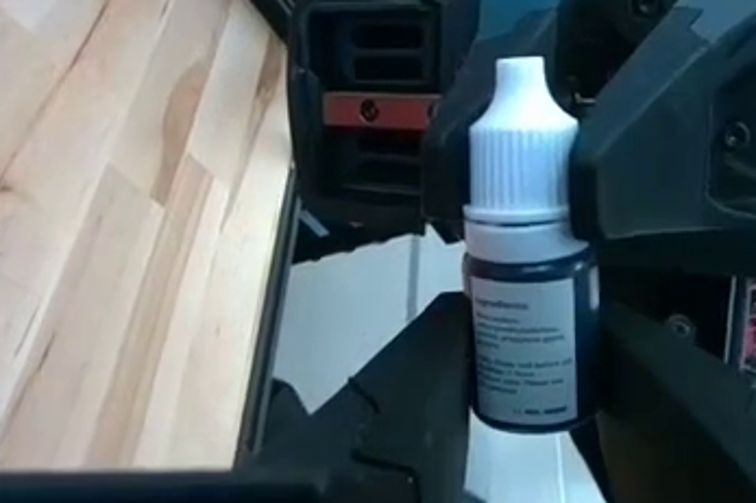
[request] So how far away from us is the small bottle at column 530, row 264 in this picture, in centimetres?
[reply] 8.7 cm
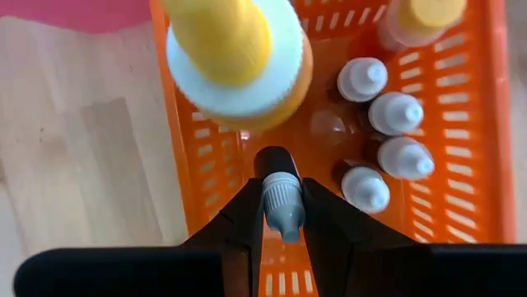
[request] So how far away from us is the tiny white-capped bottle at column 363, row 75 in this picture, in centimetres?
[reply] 10.0 cm
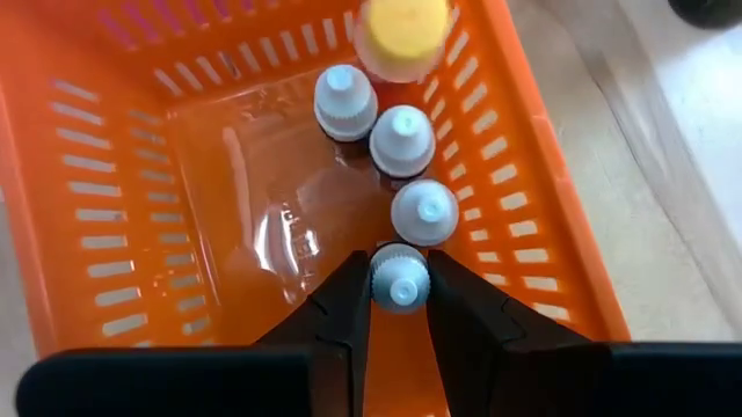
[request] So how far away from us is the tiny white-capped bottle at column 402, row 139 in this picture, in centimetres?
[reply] 9.0 cm
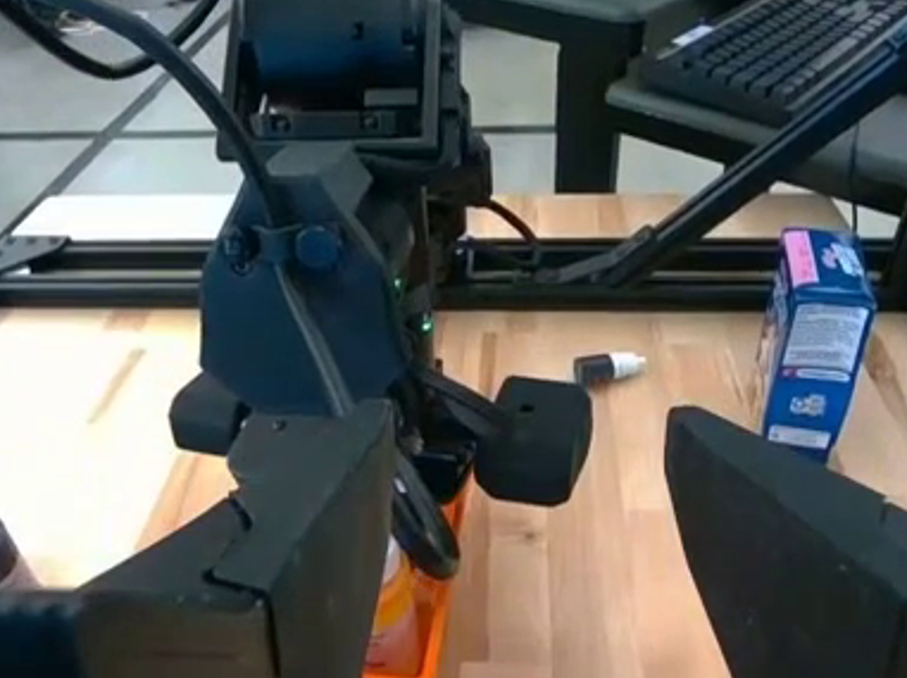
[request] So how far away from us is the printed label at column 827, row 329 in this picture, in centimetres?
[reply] 40.5 cm
